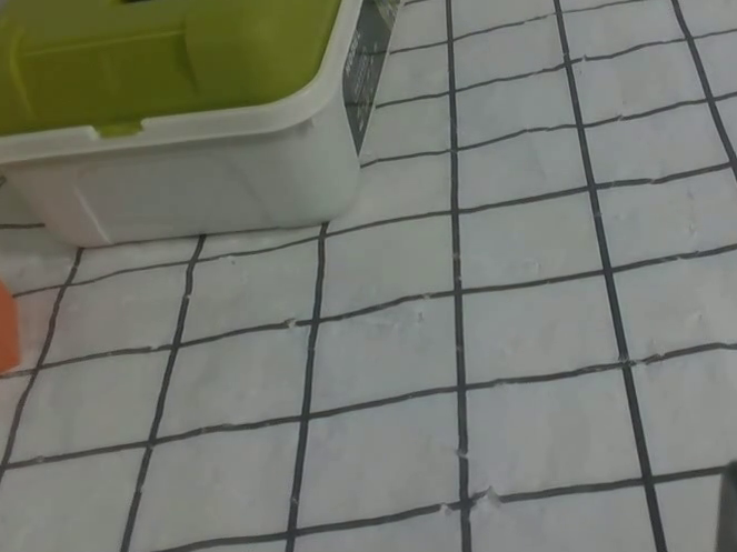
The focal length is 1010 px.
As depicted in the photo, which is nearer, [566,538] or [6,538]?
[566,538]

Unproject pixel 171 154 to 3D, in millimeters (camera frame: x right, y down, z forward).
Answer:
(-68, -42, 363)

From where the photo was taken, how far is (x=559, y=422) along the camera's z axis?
0.289 m

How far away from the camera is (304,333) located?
0.349 metres

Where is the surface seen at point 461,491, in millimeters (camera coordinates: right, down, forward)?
(26, 61, 283)

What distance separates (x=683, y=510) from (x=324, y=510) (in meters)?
0.102

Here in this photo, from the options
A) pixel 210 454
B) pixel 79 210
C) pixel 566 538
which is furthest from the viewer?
pixel 79 210

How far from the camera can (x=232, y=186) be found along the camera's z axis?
37.4 centimetres

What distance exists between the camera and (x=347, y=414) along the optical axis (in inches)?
12.47

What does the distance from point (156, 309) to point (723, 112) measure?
0.737 feet

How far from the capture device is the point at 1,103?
353mm

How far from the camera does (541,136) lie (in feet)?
1.289

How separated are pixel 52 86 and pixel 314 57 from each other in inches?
3.38

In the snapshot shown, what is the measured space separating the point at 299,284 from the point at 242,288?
2.3cm

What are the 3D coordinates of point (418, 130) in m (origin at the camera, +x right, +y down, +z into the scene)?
(0.021, -0.061, 0.421)

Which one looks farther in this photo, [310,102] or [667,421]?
[310,102]

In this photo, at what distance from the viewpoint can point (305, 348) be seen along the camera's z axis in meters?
0.344

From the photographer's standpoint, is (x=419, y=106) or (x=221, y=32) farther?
(x=419, y=106)

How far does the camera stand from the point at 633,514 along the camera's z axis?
260 mm

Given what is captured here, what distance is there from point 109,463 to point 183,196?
10.3cm

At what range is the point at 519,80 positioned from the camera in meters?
0.426

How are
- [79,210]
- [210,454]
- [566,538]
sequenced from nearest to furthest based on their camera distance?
[566,538], [210,454], [79,210]
